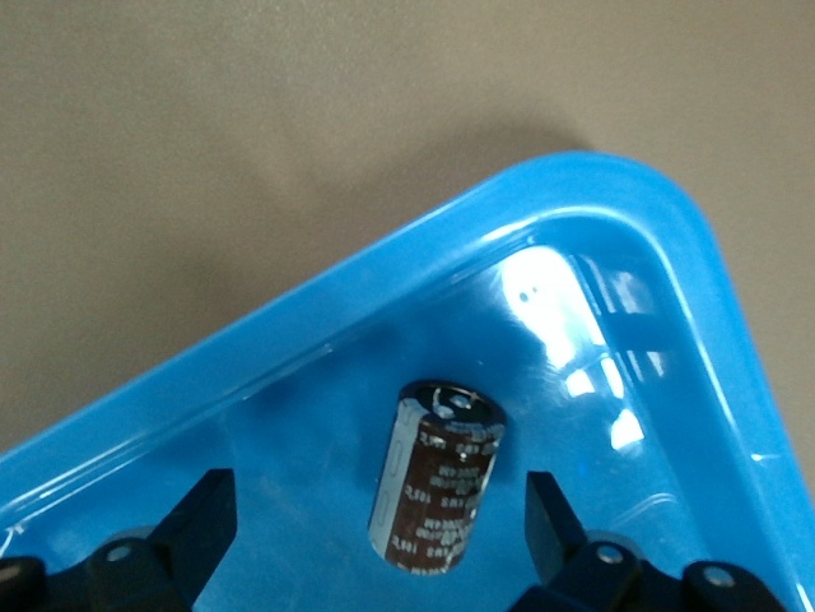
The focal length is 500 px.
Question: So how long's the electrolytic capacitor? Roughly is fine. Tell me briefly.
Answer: 52 mm or so.

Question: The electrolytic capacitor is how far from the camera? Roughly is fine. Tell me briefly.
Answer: About 125 mm.

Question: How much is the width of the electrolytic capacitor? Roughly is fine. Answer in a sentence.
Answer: That'd be about 27 mm.

